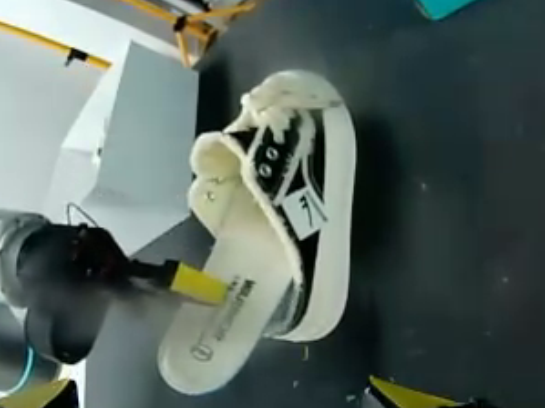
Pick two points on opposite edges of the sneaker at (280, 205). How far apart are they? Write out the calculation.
Actual size ~ 13.4 cm
Endpoints: (189, 201), (349, 209)
Size in pixels = sqrt((349 - 189)**2 + (209 - 201)**2) = 160 px
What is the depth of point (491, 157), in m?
0.213
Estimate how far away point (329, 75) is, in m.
0.368
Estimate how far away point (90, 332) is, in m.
0.315
